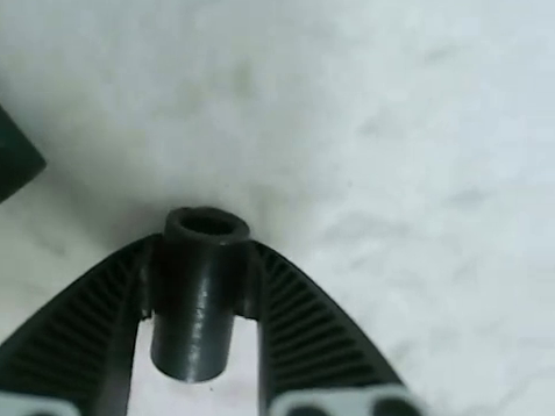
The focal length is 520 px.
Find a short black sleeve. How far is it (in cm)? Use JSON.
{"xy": [201, 295], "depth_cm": 11.8}
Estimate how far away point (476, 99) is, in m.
0.126
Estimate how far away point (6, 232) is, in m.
0.132
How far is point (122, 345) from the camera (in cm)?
10.2
